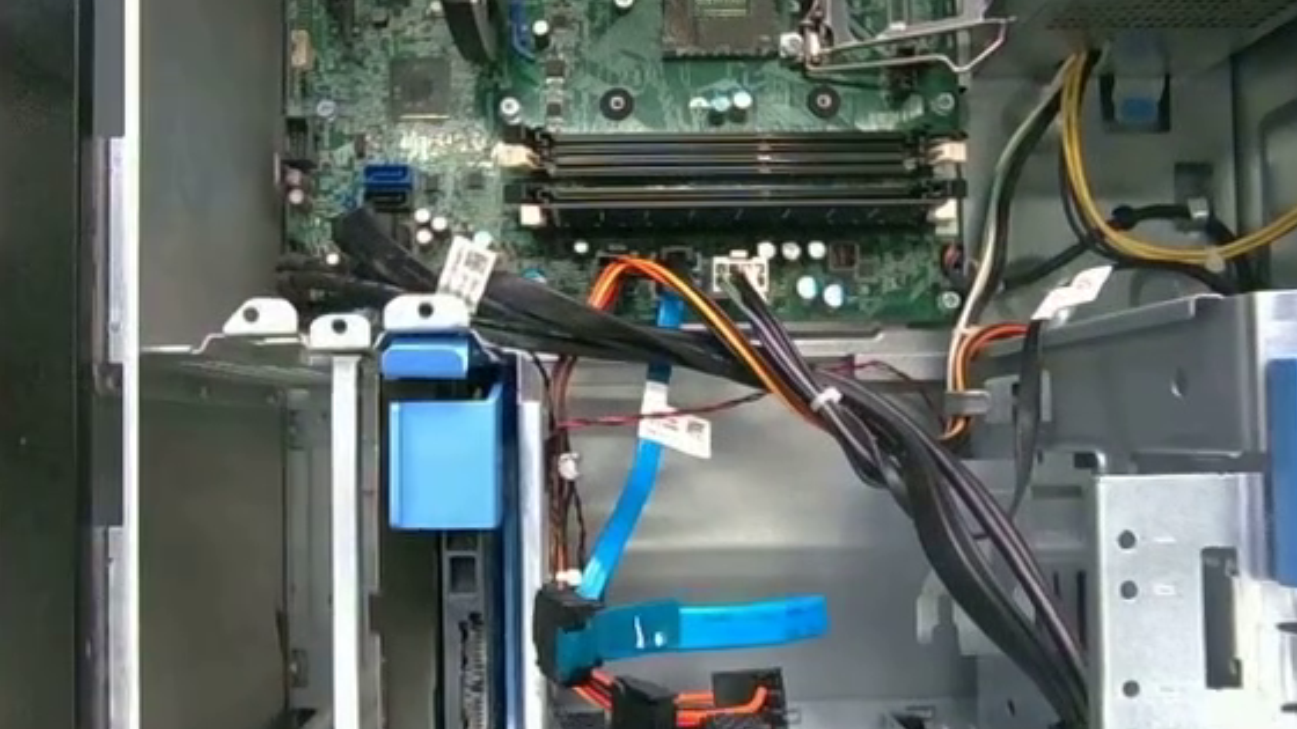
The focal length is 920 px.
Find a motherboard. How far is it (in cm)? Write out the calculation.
Pixel: (575, 52)
Opposite edges: (289, 75), (960, 81)
Apparent span = √((960 − 289)² + (81 − 75)²) = 671 px
True span ≈ 24.4 cm
Depth = focal length × true span / apparent span = 920 × 24.4 / 671 = 33.5 cm
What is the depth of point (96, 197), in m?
0.177
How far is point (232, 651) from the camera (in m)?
0.279
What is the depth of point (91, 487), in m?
0.175
